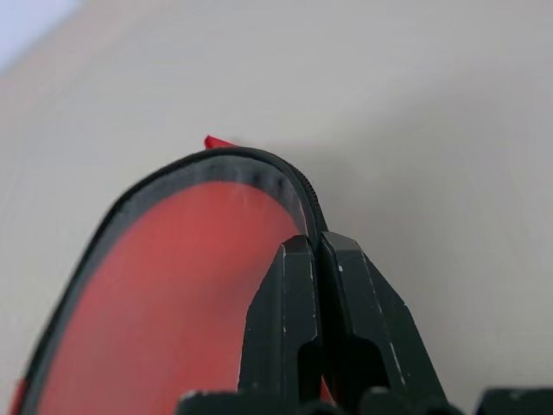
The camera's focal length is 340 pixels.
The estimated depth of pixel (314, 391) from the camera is 6 cm.
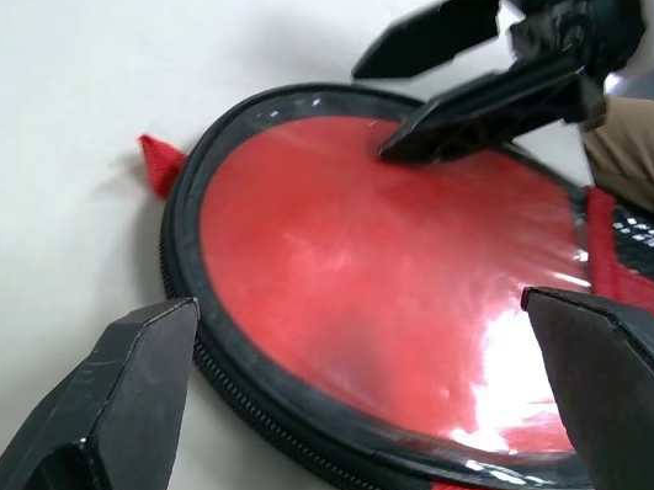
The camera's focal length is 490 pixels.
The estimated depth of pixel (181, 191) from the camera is 15 cm.
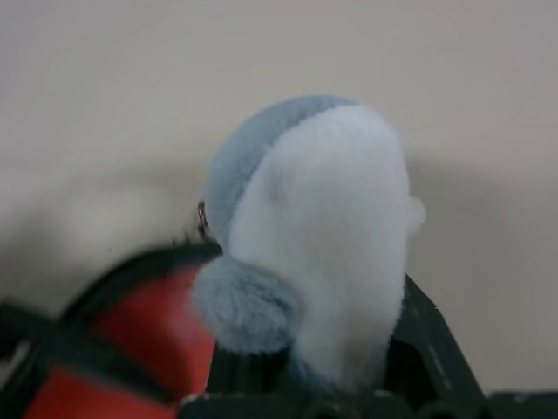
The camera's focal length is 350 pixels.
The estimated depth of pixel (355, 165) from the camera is 6 cm.
